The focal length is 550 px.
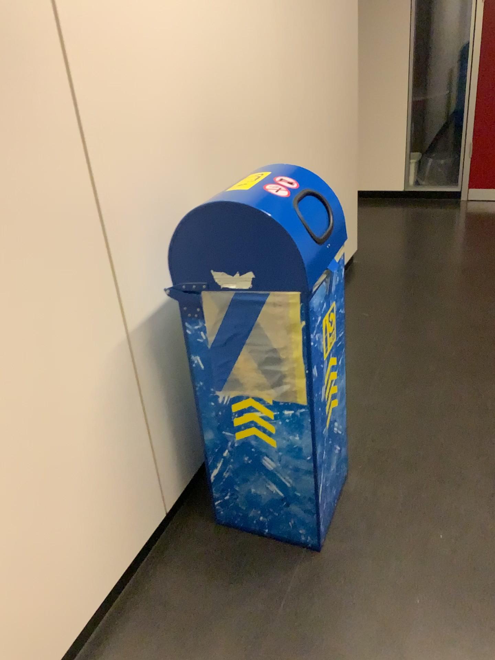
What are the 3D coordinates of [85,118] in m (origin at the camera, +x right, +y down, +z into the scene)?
(-0.37, -0.46, 1.25)

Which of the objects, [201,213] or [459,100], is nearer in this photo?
[201,213]

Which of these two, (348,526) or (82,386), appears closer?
(82,386)

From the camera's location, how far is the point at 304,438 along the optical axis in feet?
5.17

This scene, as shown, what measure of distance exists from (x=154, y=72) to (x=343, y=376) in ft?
3.68

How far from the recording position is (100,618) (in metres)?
1.54

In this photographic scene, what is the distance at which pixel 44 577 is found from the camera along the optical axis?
1.31m

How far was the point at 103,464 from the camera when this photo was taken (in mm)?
1468

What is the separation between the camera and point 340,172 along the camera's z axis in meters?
3.22

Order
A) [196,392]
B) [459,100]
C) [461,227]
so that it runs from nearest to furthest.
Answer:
[196,392], [461,227], [459,100]

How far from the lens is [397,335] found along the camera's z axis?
2814mm

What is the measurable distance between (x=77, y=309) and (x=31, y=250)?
0.20 meters

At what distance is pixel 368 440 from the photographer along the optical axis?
2.12 m

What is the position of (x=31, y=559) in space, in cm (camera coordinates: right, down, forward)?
(-49, 54, 126)

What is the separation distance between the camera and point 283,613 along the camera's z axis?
1.52 metres

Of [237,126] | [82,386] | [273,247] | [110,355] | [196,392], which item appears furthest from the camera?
[237,126]

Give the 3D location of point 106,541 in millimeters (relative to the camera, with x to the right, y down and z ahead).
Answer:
(-387, 601, 1515)

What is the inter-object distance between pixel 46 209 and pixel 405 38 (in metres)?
4.14

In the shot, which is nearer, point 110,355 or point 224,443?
point 110,355

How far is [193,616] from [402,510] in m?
0.74

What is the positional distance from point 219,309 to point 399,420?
114 cm

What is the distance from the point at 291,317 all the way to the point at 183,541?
2.91 ft

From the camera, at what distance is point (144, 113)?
1.45 m
